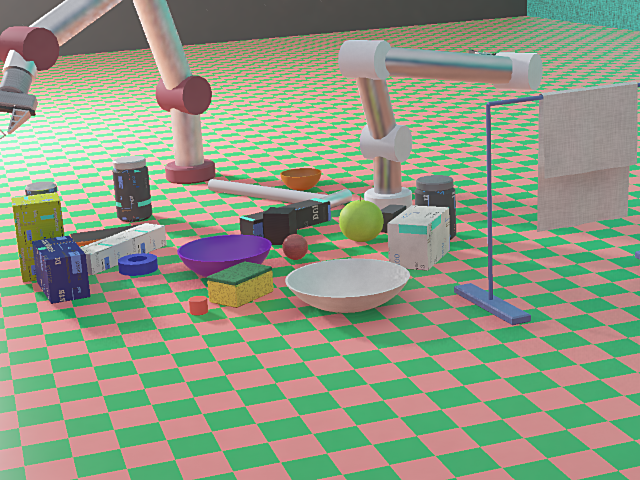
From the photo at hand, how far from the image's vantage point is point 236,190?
7.624ft

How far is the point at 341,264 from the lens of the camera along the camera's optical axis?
1723mm

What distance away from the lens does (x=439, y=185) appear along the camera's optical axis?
1.898 metres

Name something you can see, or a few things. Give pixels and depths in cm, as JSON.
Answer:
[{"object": "bowl", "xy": [347, 284], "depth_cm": 170.5}]

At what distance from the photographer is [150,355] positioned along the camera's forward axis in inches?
58.79

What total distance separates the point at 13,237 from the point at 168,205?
1.068 ft

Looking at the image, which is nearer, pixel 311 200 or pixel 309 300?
pixel 309 300

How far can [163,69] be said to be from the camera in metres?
2.405

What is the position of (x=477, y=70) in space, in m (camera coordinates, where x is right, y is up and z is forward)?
(0.290, 0.312, 2.077)

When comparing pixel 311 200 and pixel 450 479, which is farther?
pixel 311 200

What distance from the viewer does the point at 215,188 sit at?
2.362 meters

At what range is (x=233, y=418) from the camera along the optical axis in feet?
4.233

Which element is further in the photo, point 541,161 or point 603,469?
point 541,161

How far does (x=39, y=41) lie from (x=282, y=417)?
47.61 inches

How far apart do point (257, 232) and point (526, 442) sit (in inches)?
35.34

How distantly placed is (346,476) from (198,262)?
2.226 feet

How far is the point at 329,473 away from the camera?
1.150m

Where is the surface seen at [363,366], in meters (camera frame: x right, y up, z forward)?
(0.055, -0.159, 1.418)
